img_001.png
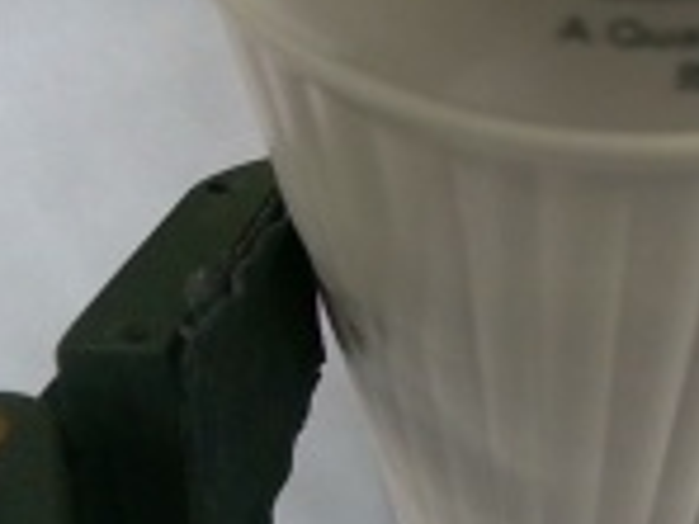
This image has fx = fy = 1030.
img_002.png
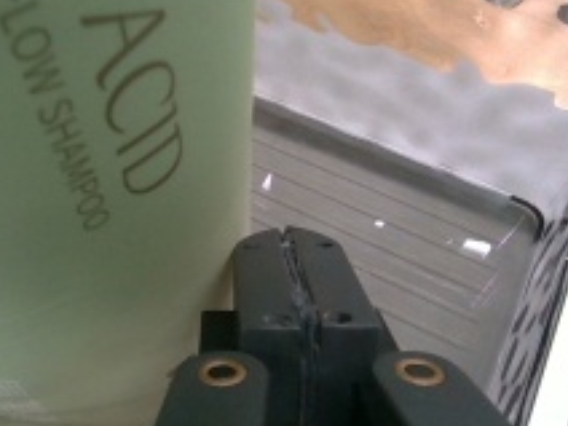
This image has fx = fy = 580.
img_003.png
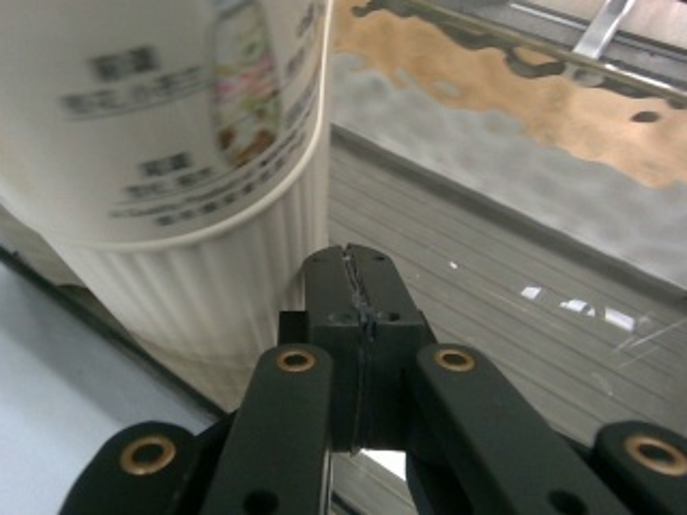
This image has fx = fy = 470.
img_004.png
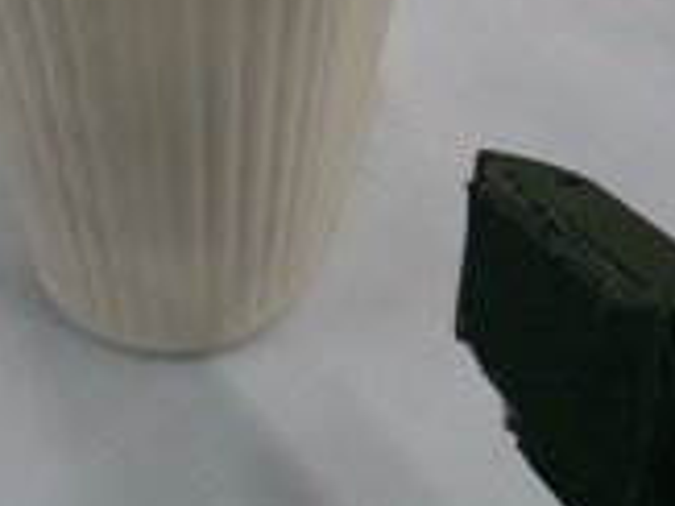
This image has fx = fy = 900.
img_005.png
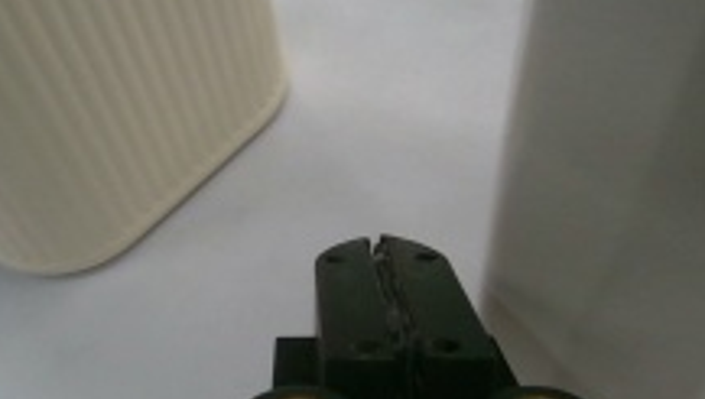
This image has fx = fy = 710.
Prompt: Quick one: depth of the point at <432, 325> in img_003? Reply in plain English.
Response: In camera coordinates, the point at <432, 325> in img_003 has a depth of 18.5 cm.

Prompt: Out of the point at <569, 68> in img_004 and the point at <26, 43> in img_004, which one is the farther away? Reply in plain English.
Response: When the point at <569, 68> in img_004 and the point at <26, 43> in img_004 are compared by camera distance, the farther is the point at <569, 68> in img_004.

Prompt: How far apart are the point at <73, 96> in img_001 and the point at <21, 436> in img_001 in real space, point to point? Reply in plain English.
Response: The point at <73, 96> in img_001 and the point at <21, 436> in img_001 are 15.6 cm apart.

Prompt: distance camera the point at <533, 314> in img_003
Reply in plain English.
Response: From the lens, the point at <533, 314> in img_003 is about 19.0 cm away.

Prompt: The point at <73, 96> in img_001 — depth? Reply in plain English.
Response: The camera's distance to the point at <73, 96> in img_001 comes out to 21.6 cm.

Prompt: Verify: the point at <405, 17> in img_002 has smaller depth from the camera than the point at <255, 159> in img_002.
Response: yes

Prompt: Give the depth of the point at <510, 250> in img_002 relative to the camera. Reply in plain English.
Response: Seen from the camera, the point at <510, 250> in img_002 lies at a depth of 19.3 cm.

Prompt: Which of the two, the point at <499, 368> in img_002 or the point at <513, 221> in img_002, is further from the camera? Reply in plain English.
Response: As for the point at <499, 368> in img_002 and the point at <513, 221> in img_002, the farther away is the point at <513, 221> in img_002.

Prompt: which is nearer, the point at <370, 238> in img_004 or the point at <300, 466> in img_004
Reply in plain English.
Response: Comparing the point at <370, 238> in img_004 and the point at <300, 466> in img_004, the smaller distance from the camera belongs to the point at <300, 466> in img_004.

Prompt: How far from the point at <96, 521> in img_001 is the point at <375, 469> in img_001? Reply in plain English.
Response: A straight line from the point at <375, 469> in img_001 to the point at <96, 521> in img_001 would be 9.0 cm long.

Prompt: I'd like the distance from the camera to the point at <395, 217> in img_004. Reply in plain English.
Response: Looking through the camera, the point at <395, 217> in img_004 is about 18.6 cm away.

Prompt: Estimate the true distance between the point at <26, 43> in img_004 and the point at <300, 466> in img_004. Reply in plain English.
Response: Between the point at <26, 43> in img_004 and the point at <300, 466> in img_004, the distance is 8.7 cm.

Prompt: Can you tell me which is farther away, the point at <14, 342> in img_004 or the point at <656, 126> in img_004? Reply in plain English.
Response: Between the point at <656, 126> in img_004 and the point at <14, 342> in img_004, the one that lies farther from the camera is the point at <656, 126> in img_004.

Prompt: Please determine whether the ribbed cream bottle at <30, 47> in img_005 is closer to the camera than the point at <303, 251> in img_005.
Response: yes

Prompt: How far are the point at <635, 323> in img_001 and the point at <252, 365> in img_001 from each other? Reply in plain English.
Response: The point at <252, 365> in img_001 lies at a distance from the point at <635, 323> in img_001 of about 3.2 cm.

